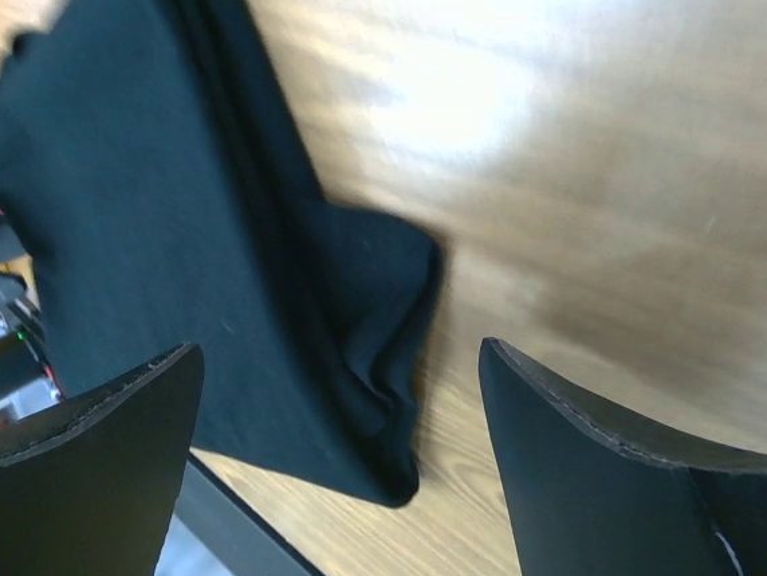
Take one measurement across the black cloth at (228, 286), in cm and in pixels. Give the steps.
True size: about 25.2 cm
Edges: (43, 37), (390, 504)
Size in pixels = sqrt((390 - 43)^2 + (504 - 37)^2) = 582 px
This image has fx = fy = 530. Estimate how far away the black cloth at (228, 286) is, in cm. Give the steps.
Depth = focal length * true size / size in pixels = 530 * 25.2 / 582 = 22.9 cm
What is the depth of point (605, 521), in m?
0.074
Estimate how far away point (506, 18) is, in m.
0.125
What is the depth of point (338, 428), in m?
0.216
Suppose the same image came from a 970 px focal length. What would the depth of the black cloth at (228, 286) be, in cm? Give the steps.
Depth = focal length * true size / size in pixels = 970 * 25.2 / 582 = 42.0 cm
